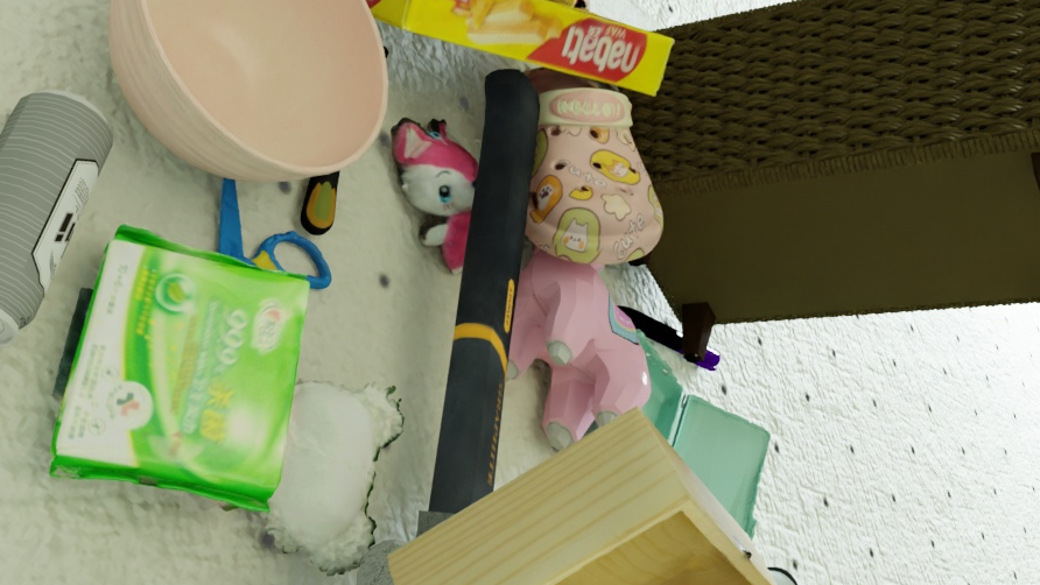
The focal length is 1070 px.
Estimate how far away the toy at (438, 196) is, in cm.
66.0
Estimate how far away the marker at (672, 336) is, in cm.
81.2
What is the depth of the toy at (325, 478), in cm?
50.9
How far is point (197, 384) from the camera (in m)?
0.447
